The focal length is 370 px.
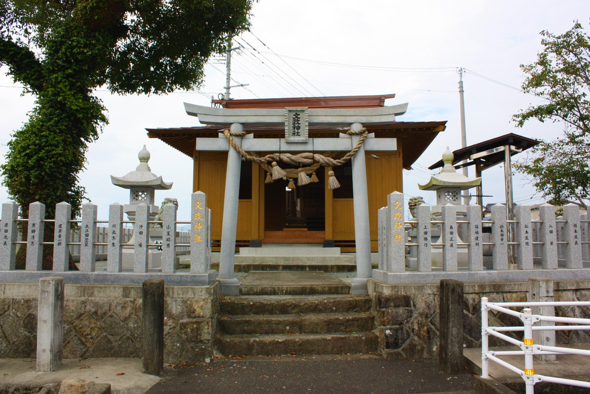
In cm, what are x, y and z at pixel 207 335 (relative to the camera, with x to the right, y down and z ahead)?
(-127, 202, 545)

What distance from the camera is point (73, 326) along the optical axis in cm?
560

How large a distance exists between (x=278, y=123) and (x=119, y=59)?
5353 mm

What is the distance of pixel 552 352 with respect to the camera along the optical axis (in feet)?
11.9

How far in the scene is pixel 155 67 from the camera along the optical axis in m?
10.2

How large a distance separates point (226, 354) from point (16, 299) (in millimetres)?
3329

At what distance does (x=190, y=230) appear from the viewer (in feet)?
19.5

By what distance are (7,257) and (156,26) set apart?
6.35 metres

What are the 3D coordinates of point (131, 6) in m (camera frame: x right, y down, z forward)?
(-3.64, -4.25, 8.35)

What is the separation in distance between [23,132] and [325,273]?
680 centimetres

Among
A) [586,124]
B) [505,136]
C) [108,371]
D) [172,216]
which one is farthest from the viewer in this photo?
[586,124]

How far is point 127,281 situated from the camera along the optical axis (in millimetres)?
5801

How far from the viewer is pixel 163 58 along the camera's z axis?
402 inches

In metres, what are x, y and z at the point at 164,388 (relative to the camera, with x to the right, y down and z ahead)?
(-1.57, 2.32, 4.52)

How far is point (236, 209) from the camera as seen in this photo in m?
6.82

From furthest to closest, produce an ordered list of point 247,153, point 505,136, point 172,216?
point 505,136
point 247,153
point 172,216

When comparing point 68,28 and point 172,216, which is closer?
point 172,216

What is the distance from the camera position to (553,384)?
4.68 metres

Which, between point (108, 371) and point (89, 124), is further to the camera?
point (89, 124)

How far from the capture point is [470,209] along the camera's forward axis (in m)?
6.16

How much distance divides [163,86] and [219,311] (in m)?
7.14

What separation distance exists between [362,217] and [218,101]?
26.1 feet

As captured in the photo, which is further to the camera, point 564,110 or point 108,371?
point 564,110
